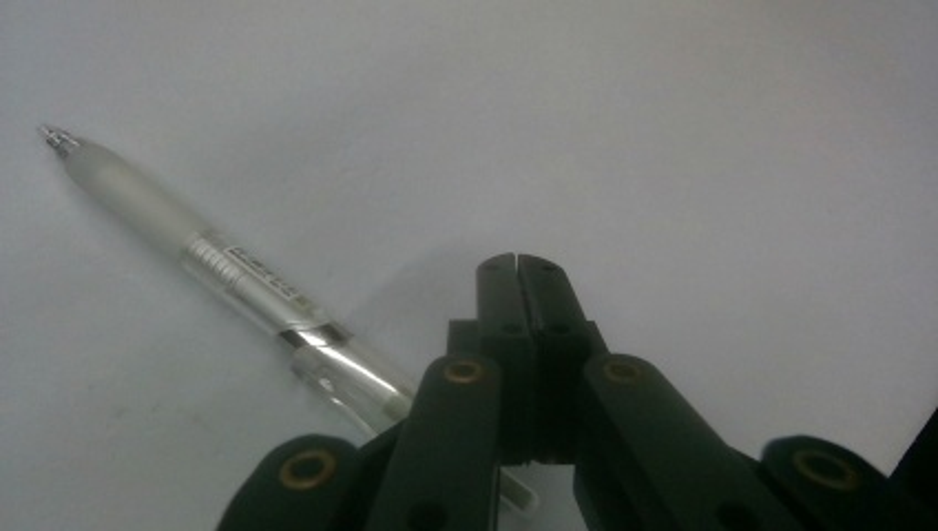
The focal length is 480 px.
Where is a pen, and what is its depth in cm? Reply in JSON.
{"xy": [332, 359], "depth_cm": 10.5}
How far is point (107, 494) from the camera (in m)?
0.099
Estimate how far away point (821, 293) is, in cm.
14.3
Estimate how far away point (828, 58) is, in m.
0.185
